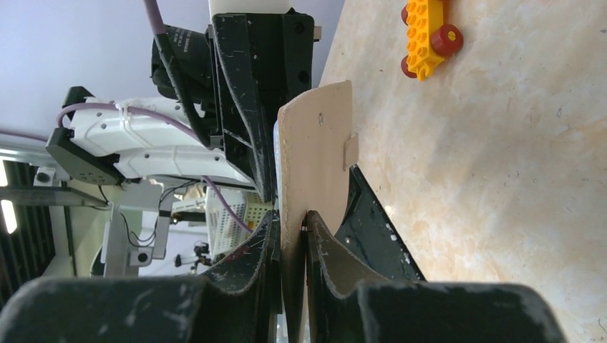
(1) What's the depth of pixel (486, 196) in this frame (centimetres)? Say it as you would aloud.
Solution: Twenty-four centimetres
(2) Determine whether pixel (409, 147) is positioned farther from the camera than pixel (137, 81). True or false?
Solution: False
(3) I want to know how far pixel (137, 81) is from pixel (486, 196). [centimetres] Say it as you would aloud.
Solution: Seventy centimetres
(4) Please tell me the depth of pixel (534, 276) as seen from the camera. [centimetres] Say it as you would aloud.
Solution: Twenty centimetres
